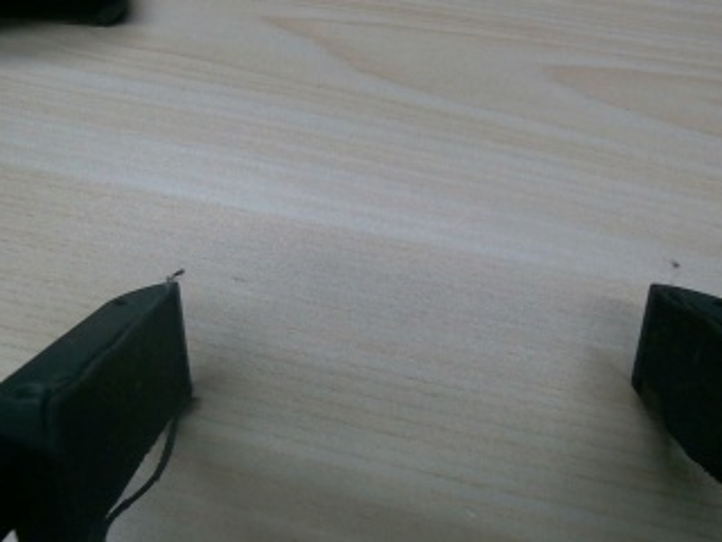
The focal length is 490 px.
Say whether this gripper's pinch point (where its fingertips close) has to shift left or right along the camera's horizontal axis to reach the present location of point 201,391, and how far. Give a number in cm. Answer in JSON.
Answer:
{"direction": "left", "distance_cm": 4.5}

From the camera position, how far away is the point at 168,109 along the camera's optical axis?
149 mm

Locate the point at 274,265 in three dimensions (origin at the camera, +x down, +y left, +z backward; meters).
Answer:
(-0.001, 0.022, -0.124)

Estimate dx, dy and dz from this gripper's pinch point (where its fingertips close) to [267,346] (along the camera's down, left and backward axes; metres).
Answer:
(0.009, 0.032, -0.001)

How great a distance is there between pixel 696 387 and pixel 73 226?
0.469ft

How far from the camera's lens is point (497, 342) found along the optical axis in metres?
0.114

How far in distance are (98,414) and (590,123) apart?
0.146m

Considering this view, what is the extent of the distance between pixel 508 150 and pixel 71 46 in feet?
0.481

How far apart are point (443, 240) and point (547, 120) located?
0.179 feet

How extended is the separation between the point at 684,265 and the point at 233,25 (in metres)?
0.157

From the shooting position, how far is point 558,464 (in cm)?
10.1

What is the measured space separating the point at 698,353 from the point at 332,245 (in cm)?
8.1

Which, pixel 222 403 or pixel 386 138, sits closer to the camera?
pixel 222 403

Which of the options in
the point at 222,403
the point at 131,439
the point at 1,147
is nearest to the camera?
the point at 131,439

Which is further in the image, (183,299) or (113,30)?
(113,30)

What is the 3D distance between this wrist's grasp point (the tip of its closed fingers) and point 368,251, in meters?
0.020

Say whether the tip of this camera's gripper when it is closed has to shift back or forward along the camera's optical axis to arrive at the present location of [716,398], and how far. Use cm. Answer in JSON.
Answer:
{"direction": "back", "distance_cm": 3.8}

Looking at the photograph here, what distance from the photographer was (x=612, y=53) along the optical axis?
161 mm

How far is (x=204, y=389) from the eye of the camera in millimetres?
109

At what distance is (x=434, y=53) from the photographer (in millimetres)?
161

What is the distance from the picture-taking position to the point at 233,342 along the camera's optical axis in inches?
4.49

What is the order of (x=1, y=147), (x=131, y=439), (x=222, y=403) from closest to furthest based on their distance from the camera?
(x=131, y=439)
(x=222, y=403)
(x=1, y=147)

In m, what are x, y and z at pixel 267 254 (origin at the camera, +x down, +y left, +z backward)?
(-0.004, 0.024, -0.125)

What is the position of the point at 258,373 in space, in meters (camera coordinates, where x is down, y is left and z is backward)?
(0.023, 0.023, -0.111)

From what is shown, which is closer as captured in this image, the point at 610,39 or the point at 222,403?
the point at 222,403

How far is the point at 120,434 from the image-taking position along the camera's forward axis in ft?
0.225

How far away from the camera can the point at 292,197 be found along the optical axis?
133 mm
